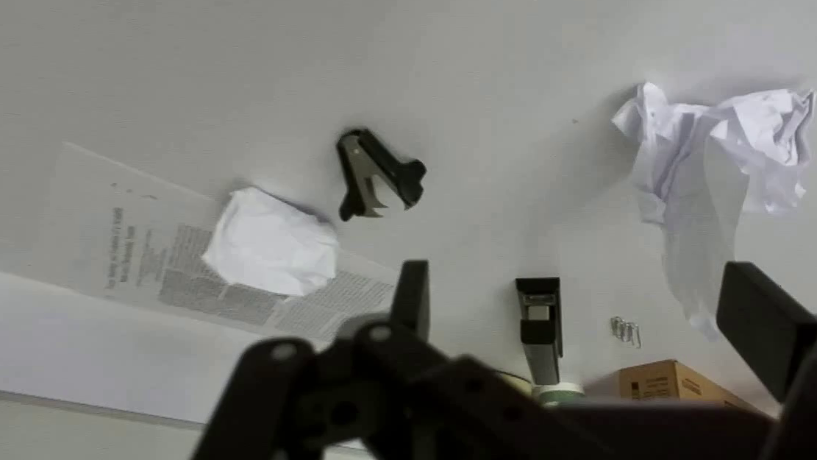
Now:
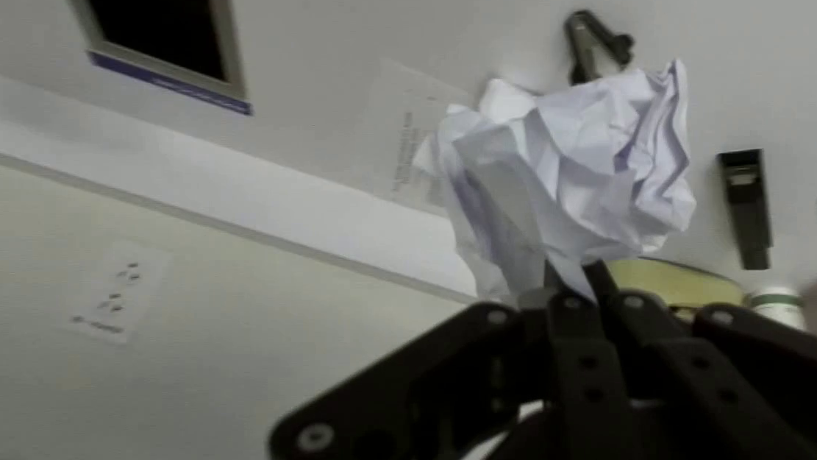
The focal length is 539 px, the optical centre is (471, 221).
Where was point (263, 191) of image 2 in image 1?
out of view
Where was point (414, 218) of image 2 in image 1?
[143, 319]
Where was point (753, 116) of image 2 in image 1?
[553, 252]
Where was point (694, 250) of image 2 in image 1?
[487, 354]
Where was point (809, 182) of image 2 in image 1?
[600, 306]
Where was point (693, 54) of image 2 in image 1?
[493, 191]
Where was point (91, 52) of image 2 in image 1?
out of view
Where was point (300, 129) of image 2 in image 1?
out of view
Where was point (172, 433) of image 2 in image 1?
out of view
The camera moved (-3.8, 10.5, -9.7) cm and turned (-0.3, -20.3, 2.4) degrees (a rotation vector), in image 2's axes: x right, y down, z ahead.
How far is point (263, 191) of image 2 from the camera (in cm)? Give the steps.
Match in image 1: out of view, so can't triangulate
Depth ≈ 68.3 cm
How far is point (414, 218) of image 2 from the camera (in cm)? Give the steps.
Match in image 1: (143, 319)
Lens distortion: small
Without the rotation = (143, 319) rotated by (0.3, 20.3, -2.4) degrees = (370, 312)
Parallax in y = 312 − 218 = 94 px
Pixels from centre = 312 − 221 = 91 px
Depth = (focal length × move down − pixels from centre × move ahead) ÷ parallax = (539 × 10.5 − 91 × (-9.7)) ÷ 94 = (5659.5 − (-882.7)) ÷ 94 = 6542.2 ÷ 94 = 69.6 cm
